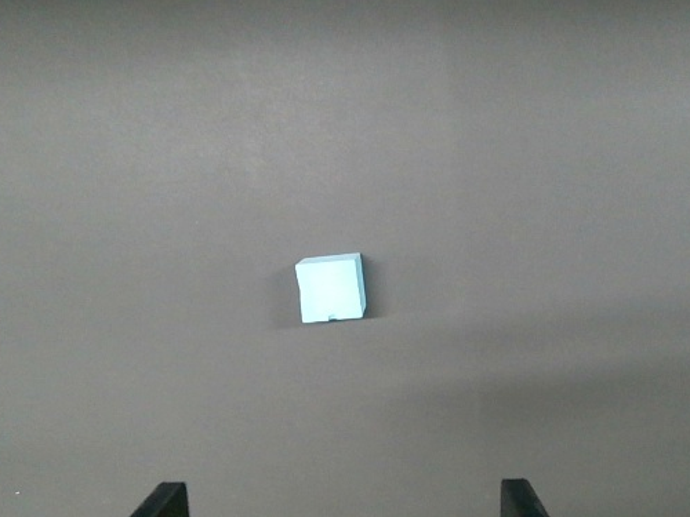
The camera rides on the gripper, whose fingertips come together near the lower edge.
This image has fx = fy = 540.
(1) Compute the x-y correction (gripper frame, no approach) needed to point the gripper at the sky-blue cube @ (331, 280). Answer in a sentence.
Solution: The sideways and vertical offset from the gripper's axis to the sky-blue cube @ (331, 280) is 3.9 cm left and 6.2 cm up.
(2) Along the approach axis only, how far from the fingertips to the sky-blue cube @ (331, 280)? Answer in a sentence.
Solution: In the pointing direction, the distance still to close between the jaws and the sky-blue cube @ (331, 280) is 37.2 cm.
